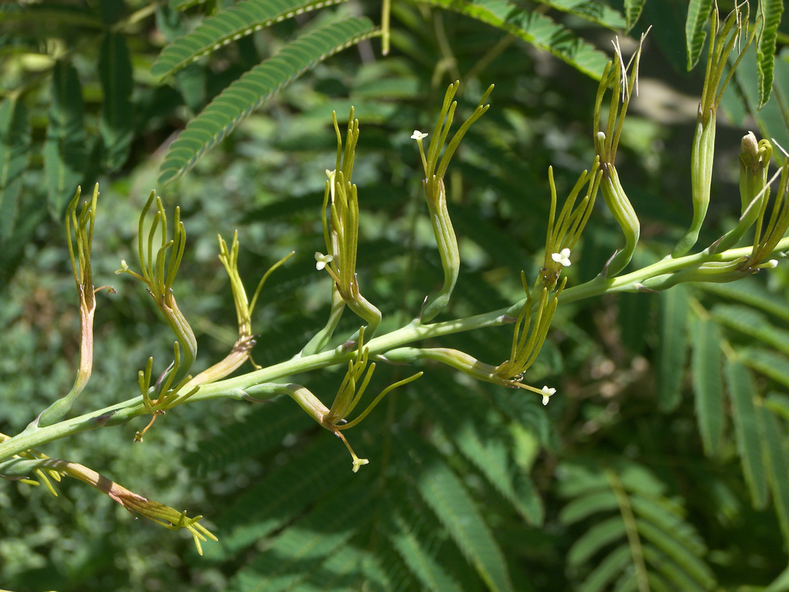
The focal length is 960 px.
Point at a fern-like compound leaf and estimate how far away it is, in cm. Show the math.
Location: (258, 91)
Endpoints: (158, 177), (362, 17)
Size in pixels = √((362 − 158)² + (177 − 17)²) = 259 px
Real size ≈ 6.0 cm
Distance = focal length × real size / size in pixels = 960 × 6.0 / 259 = 22.2 cm
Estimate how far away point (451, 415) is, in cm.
29.0
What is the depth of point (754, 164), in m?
0.167
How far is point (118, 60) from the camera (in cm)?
27.4
